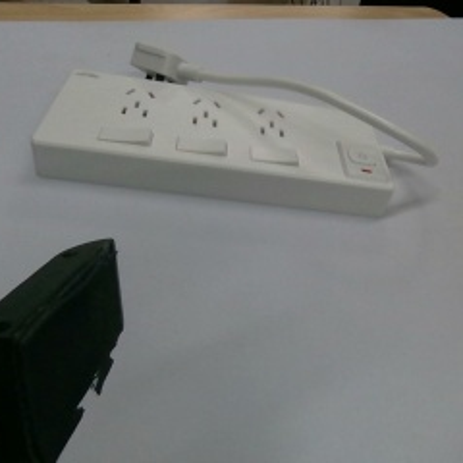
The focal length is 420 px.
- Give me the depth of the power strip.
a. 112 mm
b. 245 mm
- b. 245 mm
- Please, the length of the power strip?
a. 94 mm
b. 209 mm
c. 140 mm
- b. 209 mm
